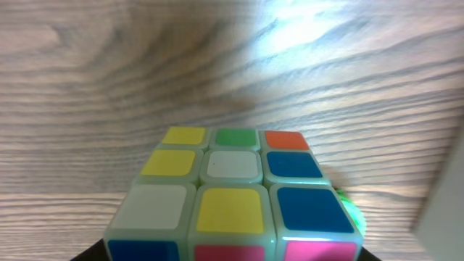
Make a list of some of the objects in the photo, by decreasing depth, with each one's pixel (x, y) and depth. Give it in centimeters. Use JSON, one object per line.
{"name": "green plastic object", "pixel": [355, 213], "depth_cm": 16.3}
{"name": "green plastic object", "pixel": [221, 138], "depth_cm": 9.5}

